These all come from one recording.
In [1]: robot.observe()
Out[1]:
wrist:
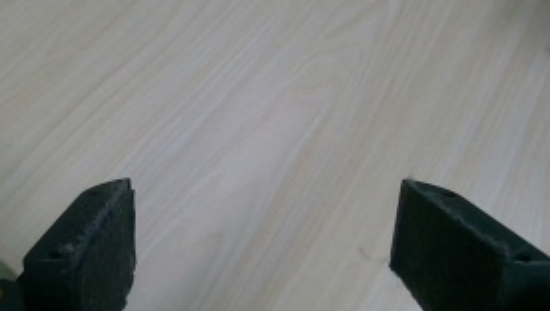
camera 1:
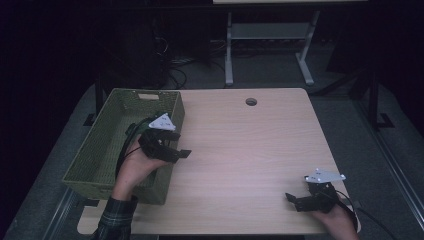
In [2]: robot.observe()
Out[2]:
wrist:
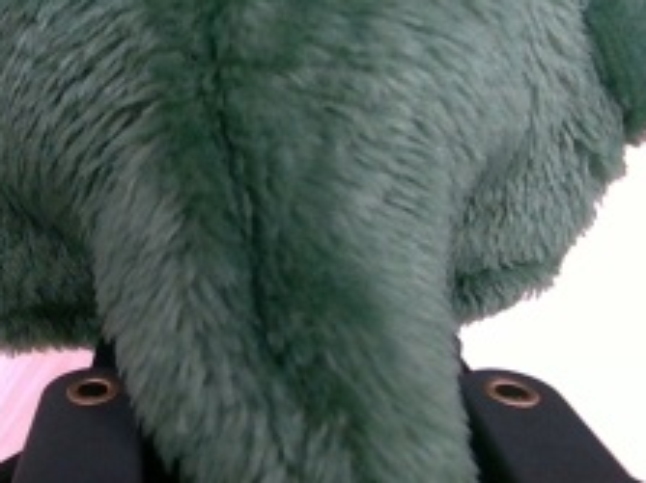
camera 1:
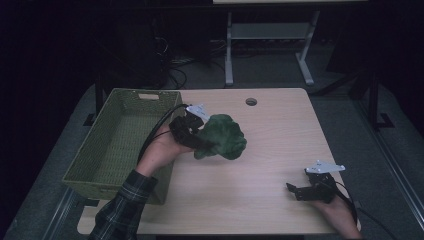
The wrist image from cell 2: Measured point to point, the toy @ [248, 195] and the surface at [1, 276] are 3.9cm apart.
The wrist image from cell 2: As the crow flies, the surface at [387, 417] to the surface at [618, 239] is 28.8cm.
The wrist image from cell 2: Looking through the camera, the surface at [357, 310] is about 6.6cm away.
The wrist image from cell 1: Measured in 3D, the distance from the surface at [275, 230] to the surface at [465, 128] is 15.1cm.
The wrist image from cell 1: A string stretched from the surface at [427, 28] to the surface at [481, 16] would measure 4.8cm.
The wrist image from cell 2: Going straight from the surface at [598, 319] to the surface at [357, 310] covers 26.7cm.
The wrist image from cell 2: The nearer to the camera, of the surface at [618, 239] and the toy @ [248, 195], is the toy @ [248, 195].
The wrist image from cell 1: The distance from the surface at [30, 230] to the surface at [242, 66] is 17.9cm.
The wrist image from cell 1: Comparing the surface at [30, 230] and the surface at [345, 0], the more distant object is the surface at [345, 0].
